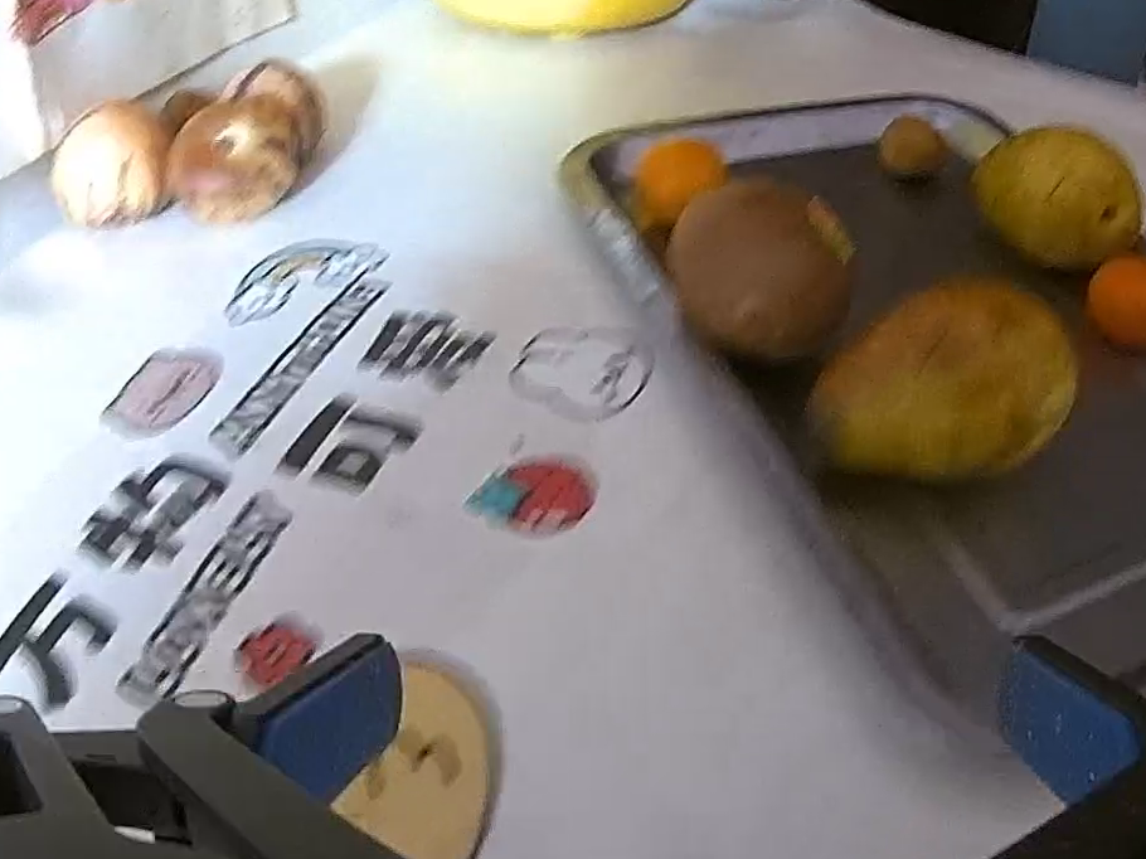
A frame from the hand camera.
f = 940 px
Input: Would the brown kiwi need a longer hook than the small brown fruit seen at (911,146) to pull it in to the camera?
Output: no
Input: To move the brown kiwi to the centre of the picture, should it be slid left or right?
Output: left
Input: Does the right side of the frame lie nearer to the brown kiwi than the left side does?
Output: yes
